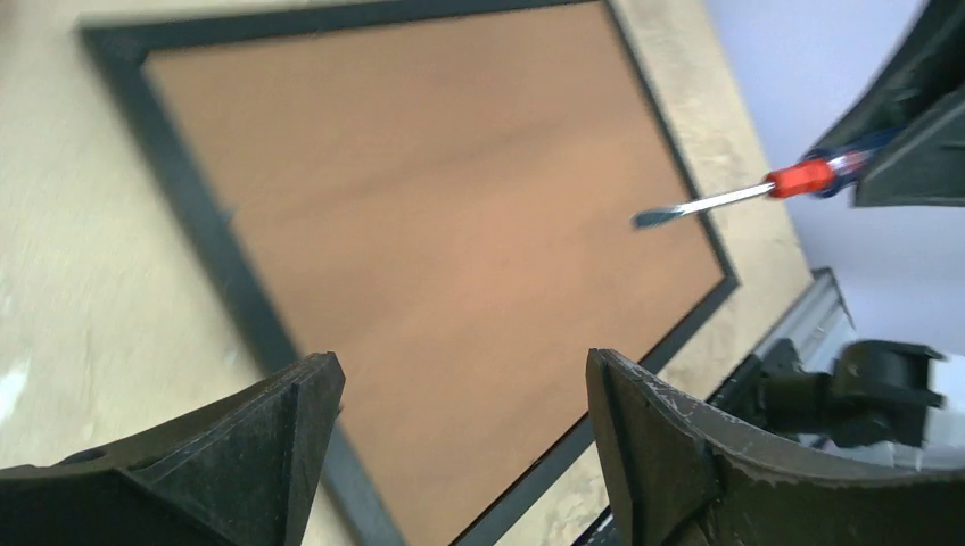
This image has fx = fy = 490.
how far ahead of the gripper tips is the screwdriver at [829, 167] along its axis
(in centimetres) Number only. 7.2
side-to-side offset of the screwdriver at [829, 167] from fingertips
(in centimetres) 13.6 right
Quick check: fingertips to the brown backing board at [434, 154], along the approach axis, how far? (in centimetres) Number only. 20.9
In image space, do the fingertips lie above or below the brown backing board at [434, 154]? below
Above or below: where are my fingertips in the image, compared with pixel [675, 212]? below
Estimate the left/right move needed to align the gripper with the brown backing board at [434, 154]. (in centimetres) 3.0 left
